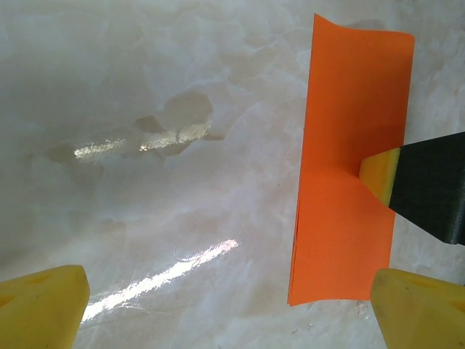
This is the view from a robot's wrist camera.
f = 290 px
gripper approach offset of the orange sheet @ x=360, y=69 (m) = 0.16
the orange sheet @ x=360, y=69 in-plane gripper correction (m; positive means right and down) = [+0.10, -0.05]
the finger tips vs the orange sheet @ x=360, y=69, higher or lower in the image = lower
